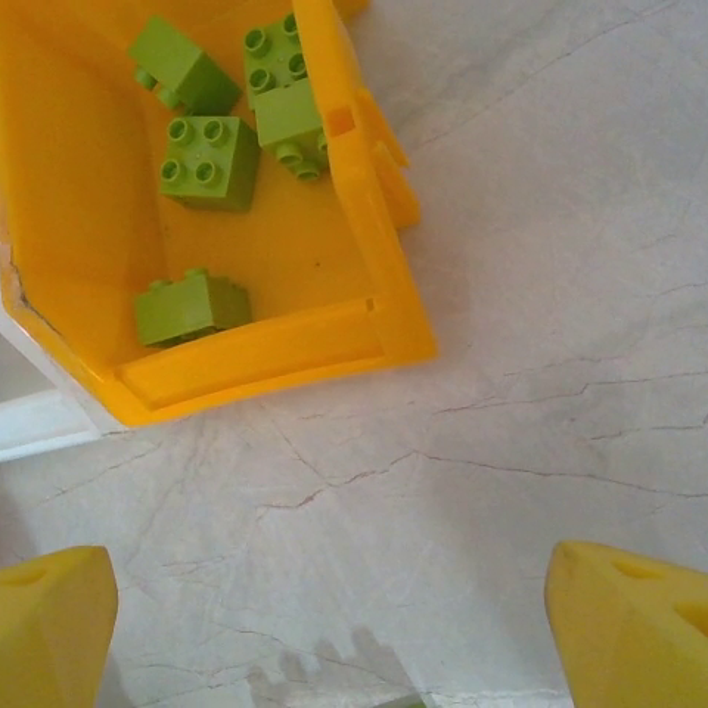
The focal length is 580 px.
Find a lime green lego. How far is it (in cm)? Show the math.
Position in the image: (199, 306)
Edge pixels: (138, 321), (244, 289)
Size in the image = √((244 − 138)² + (321 − 289)²) = 111 px
Physical size ≈ 4.2 cm
Distance = focal length × physical size / size in the image = 580 × 4.2 / 111 = 21.9 cm
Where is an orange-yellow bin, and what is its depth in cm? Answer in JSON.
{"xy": [75, 133], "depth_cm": 21.5}
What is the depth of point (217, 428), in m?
0.241
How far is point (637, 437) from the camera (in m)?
0.181
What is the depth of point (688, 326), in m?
0.178
